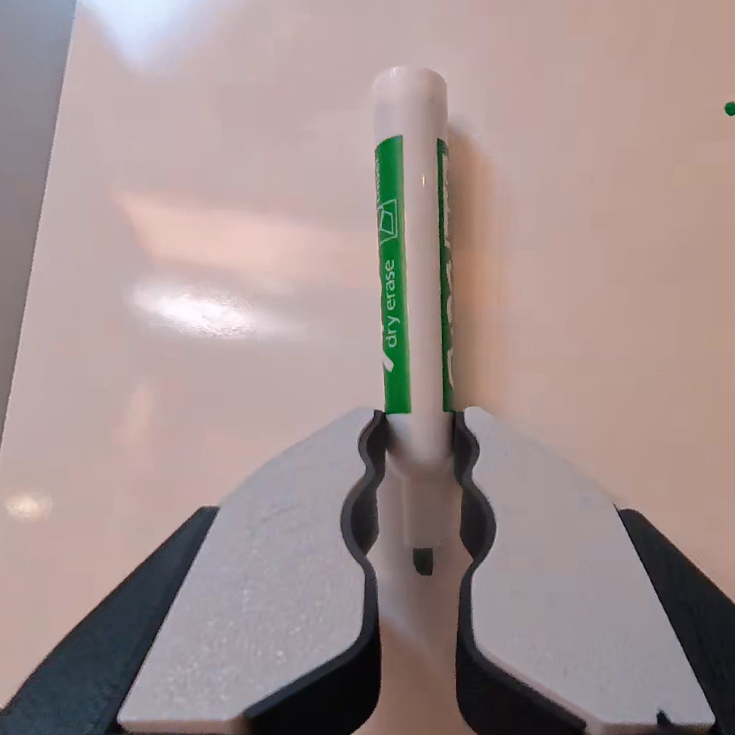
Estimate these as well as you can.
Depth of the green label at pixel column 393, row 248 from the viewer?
Roughly 13.9 centimetres

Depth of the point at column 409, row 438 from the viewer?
Roughly 13.1 centimetres

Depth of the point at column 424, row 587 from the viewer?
Roughly 14.2 centimetres

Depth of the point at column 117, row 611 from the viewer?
Roughly 7.6 centimetres

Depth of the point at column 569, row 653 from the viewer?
Roughly 6.4 centimetres

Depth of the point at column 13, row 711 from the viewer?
Roughly 6.2 centimetres

